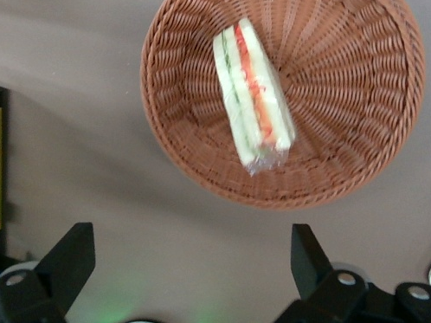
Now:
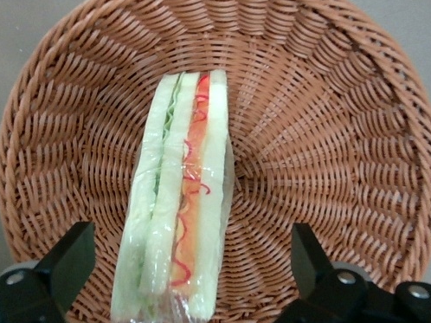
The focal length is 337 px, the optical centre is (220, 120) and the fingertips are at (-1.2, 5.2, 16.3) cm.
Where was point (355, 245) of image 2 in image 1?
[373, 114]
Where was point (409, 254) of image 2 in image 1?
[403, 114]
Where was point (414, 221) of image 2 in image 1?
[405, 93]
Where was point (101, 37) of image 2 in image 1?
[181, 16]
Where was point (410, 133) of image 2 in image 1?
[400, 34]
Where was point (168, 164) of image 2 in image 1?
[238, 85]
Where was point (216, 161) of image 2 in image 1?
[262, 71]
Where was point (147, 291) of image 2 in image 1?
[253, 146]
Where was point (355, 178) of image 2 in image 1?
[370, 70]
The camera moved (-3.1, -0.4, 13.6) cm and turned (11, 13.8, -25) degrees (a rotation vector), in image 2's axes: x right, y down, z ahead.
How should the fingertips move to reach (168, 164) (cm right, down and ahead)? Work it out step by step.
Match in image 1: (238, 85)
Lens distortion: small
Corrected for the turn = (238, 85) rotated by (-11, -13.8, 25) degrees = (158, 141)
Shift in y = 141 - 164 = -23 px
Pixels from centre = 141 - 120 = 21 px
Depth = (focal length × move down - pixels from centre × move ahead) / shift = (337 × (-0.4) - 21 × 13.6) / (-23) = (-134.8 - 285.6) / (-23) = -420.4 / (-23) = 18.3 cm
Right of the camera = (x - centre x) × depth / focal length = (168 - 220) × 18.3 / 337 = -2.8 cm
Down from the camera = (y - centre y) × depth / focal length = (164 - 120) × 18.3 / 337 = 2.4 cm
Offset = (right, down, depth) - fingertips = (-2.8, 2.4, 18.3) - (-1.2, 5.2, 16.3) = (-1.6, -2.8, 2.0) cm
Would the fingertips close on that exact spot? no
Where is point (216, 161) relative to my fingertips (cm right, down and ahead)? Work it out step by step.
Match in image 1: (262, 71)
Lens distortion: small
Corrected for the turn = (262, 71) rotated by (-11, -13.8, 25) degrees = (185, 139)
Shift in x = 185 - 216 = -31 px
Pixels from centre = 185 - 220 = -35 px
Depth = (focal length × move right - pixels from centre × move ahead) / shift = (337 × (-3.1) - (-35) × 13.6) / (-31) = (-1044.7 - (-476)) / (-31) = -568.7 / (-31) = 18.3 cm
Right of the camera = (x - centre x) × depth / focal length = (216 - 220) × 18.3 / 337 = -0.2 cm
Down from the camera = (y - centre y) × depth / focal length = (161 - 120) × 18.3 / 337 = 2.2 cm
Offset = (right, down, depth) - fingertips = (-0.2, 2.2, 18.3) - (-1.2, 5.2, 16.3) = (1.0, -3.0, 2.0) cm
Would the fingertips close on that exact spot? no
